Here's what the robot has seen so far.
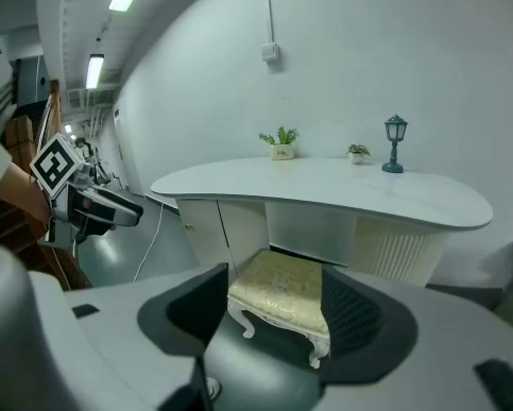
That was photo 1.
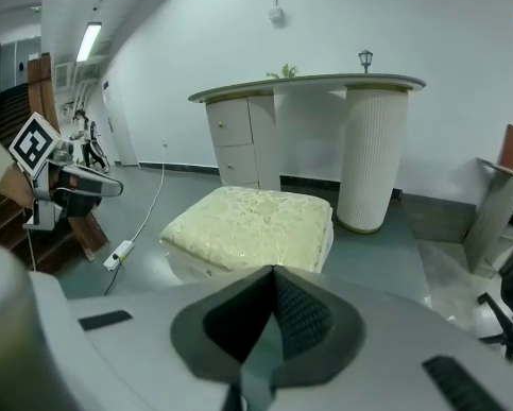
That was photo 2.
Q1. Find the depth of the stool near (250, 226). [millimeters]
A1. Depth: 311 millimetres.

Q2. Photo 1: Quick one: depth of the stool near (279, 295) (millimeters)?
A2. About 490 millimetres from the camera.

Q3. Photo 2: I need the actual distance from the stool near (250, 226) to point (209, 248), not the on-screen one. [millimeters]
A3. It comes to 85 millimetres.

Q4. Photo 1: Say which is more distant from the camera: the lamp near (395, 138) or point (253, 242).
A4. Point (253, 242) is farther.

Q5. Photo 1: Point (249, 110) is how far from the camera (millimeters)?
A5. Around 886 millimetres.

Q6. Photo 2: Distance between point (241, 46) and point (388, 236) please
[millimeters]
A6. Best guess: 1636 millimetres.

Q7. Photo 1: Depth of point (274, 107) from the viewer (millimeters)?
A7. Roughly 792 millimetres.

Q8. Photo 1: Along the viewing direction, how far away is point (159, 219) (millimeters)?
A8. Around 2054 millimetres.

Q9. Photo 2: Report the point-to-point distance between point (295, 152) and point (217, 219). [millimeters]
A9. Estimated: 990 millimetres.

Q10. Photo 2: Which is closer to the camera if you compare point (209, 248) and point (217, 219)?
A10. Point (209, 248) is the nearer one.

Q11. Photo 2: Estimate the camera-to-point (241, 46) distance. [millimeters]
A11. The depth is 886 millimetres.

